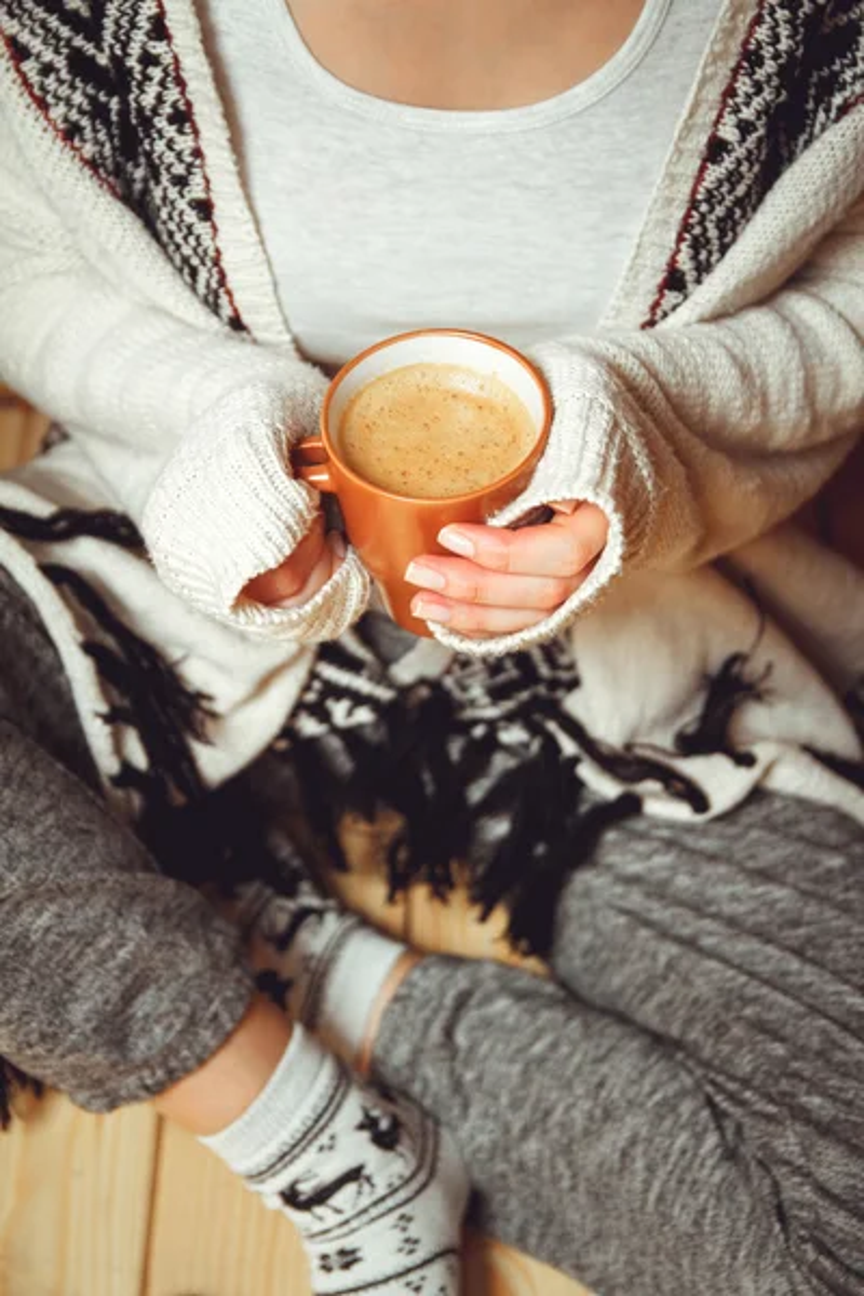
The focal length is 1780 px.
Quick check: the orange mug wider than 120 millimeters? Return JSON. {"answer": false}
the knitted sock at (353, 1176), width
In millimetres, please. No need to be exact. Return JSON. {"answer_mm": 78}
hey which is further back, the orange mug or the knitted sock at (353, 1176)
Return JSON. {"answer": "knitted sock"}
